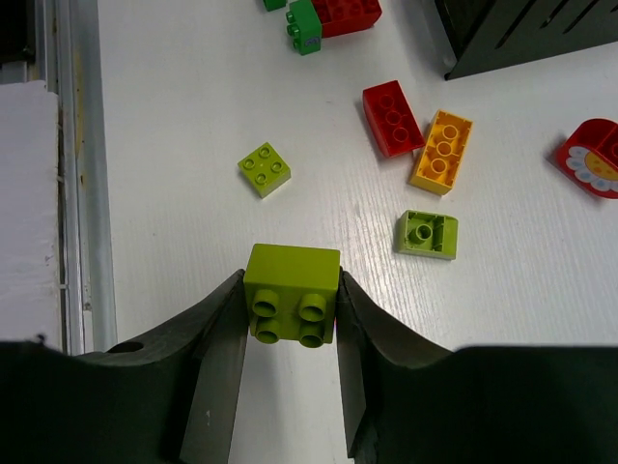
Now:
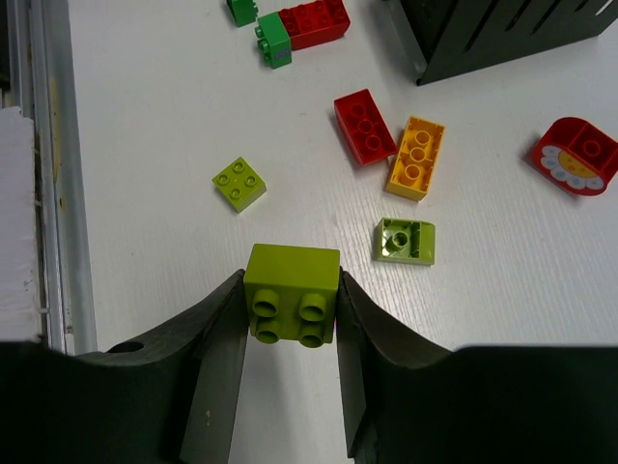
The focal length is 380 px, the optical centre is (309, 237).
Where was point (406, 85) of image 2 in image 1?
[434, 79]
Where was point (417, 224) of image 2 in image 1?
[441, 218]
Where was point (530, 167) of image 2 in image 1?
[554, 168]
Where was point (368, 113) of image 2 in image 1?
[396, 105]
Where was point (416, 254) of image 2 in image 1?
[439, 248]
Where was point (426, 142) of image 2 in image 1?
[453, 137]
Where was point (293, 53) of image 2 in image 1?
[322, 40]
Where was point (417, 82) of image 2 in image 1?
[445, 77]
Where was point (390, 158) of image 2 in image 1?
[415, 151]
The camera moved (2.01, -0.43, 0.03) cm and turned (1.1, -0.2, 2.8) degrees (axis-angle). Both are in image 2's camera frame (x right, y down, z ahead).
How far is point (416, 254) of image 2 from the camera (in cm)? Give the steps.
Match in image 1: (439, 248)
Lens distortion: small
With the camera's turn undone = (439, 248) rotated by (-1.1, 0.2, -2.8) degrees = (441, 249)
Shift in x = 441 - 416 = 25 px
Pixels from centre = 441 - 309 = 132 px
Depth = (focal length * move right - pixels from centre * move ahead) / shift = (380 * 2.01 - 132 * 0.03) / 25 = (763.8 - 3.96) / 25 = 759.84 / 25 = 30.4 cm
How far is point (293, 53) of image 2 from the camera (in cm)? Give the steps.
Match in image 1: (322, 40)
Lens distortion: small
With the camera's turn undone = (322, 40) rotated by (-1.1, 0.2, -2.8) degrees = (314, 49)
Shift in x = 314 - 293 = 21 px
Pixels from centre = 314 - 309 = 5 px
Depth = (focal length * move right - pixels from centre * move ahead) / shift = (380 * 2.01 - 5 * 0.03) / 21 = (763.8 - 0.15) / 21 = 763.65 / 21 = 36.4 cm
